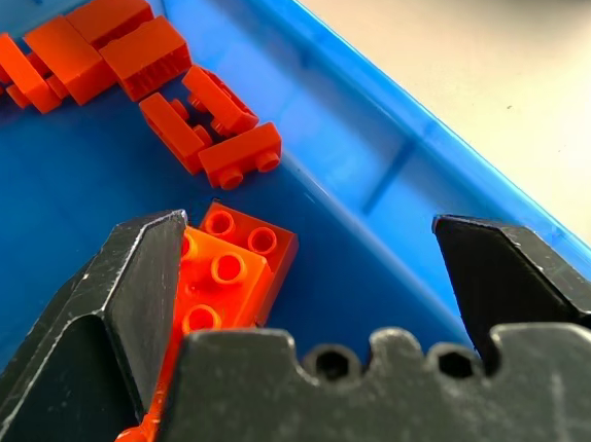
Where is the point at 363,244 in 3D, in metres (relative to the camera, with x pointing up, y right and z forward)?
(-0.008, 0.025, 0.147)

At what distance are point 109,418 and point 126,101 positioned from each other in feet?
0.471

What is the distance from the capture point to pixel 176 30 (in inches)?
6.33

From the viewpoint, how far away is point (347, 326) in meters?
0.139

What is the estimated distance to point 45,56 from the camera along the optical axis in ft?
0.524

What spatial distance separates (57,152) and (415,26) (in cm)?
16.6

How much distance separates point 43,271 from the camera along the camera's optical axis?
0.477ft

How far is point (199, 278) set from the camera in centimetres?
12.2

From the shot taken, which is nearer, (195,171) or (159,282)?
(159,282)

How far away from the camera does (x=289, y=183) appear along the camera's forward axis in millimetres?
156

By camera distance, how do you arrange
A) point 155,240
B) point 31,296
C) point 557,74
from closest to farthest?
1. point 155,240
2. point 31,296
3. point 557,74

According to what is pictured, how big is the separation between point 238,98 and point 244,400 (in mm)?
130

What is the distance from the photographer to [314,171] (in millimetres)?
157

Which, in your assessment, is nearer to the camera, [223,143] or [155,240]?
[155,240]

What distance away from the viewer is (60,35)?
162 millimetres

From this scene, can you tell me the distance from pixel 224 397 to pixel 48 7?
8.14 inches

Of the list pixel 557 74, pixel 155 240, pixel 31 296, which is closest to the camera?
pixel 155 240

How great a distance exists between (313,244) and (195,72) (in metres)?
0.081

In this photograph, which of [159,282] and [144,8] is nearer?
[159,282]

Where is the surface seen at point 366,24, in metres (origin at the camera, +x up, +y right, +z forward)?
(0.086, 0.031, 0.175)

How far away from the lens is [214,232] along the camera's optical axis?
136mm

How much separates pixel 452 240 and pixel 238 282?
0.195 ft

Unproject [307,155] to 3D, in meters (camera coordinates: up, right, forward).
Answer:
(0.026, 0.005, 0.159)
